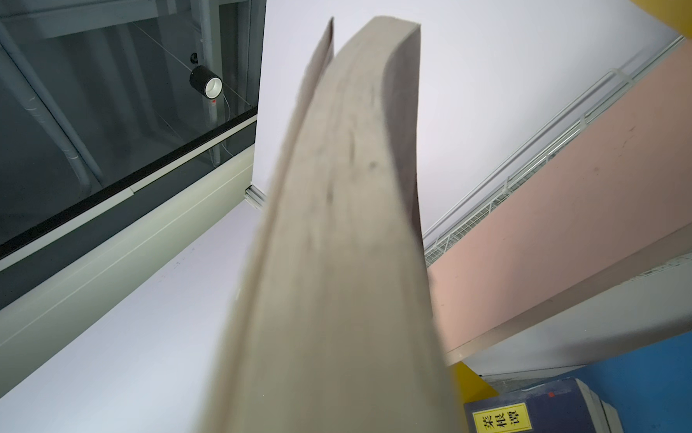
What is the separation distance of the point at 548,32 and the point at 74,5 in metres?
2.283

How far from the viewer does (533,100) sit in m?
0.369

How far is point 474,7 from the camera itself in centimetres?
34.0

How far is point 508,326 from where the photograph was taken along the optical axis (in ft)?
0.696

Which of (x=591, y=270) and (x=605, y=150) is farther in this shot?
(x=605, y=150)

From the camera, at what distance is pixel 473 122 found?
0.426 meters

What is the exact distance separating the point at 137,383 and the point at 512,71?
921 millimetres

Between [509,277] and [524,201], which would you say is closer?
[509,277]

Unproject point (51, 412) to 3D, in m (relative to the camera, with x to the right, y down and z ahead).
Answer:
(-0.602, 0.374, 0.535)

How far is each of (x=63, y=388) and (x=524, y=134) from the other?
39.30 inches

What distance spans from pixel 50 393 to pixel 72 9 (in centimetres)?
192.6

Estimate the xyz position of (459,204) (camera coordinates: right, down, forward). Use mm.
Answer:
(225, -24, 524)

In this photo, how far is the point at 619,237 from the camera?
169mm

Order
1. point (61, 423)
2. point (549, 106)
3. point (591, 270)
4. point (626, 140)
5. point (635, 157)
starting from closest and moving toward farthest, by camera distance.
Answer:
point (591, 270)
point (635, 157)
point (626, 140)
point (549, 106)
point (61, 423)

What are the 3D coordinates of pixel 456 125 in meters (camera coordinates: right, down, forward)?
(0.185, -0.145, 0.443)

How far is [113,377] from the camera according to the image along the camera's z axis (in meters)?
0.590

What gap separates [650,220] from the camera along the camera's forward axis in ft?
0.517

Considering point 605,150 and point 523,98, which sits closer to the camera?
point 605,150

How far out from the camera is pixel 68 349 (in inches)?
23.12

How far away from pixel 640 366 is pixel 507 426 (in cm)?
18.8

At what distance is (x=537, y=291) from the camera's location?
0.666ft

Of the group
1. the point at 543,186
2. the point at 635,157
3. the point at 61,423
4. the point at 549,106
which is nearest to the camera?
the point at 635,157

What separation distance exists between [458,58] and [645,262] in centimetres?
33.4
